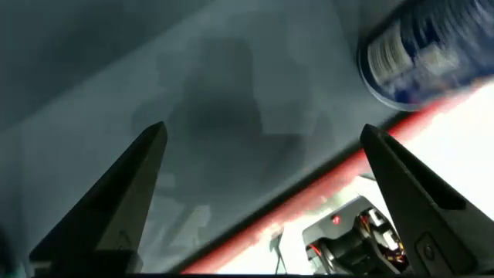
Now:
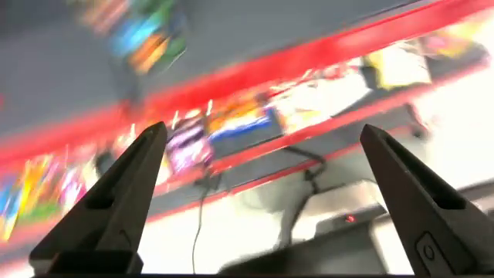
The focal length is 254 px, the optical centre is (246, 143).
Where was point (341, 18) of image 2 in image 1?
[289, 168]
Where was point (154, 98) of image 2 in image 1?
out of view
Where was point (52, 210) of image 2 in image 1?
out of view
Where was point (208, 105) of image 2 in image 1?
out of view
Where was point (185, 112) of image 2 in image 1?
out of view
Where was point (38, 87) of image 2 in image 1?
out of view
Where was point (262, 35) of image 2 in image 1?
[162, 234]
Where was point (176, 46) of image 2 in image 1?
out of view
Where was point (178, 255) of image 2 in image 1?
out of view
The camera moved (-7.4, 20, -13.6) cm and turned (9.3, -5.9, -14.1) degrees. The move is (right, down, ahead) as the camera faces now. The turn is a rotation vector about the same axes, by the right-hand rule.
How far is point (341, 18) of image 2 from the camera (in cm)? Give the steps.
In image 1: (289, 168)
Lens distortion: small
Corrected for the turn = (289, 168) rotated by (-9.3, 5.9, 14.1) degrees = (305, 225)
Disparity in y = 225 − 18 = 207 px
Pixels from centre = 225 − 143 = 82 px
Depth = (focal length × move down − pixels from centre × move ahead) ÷ disparity = (254 × 20 − 82 × (-13.6)) ÷ 207 = (5080 − (-1115.2)) ÷ 207 = 6195.2 ÷ 207 = 29.9 cm
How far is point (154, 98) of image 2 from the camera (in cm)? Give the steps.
In image 1: out of view, so can't triangulate
Depth ≈ 28.3 cm
